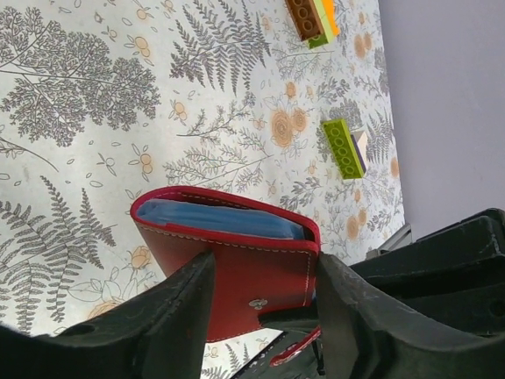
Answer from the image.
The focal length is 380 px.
Operator: Work out how far the red cover at pixel (266, 267) is from the camera's viewpoint.
Robot: Around 0.152 m
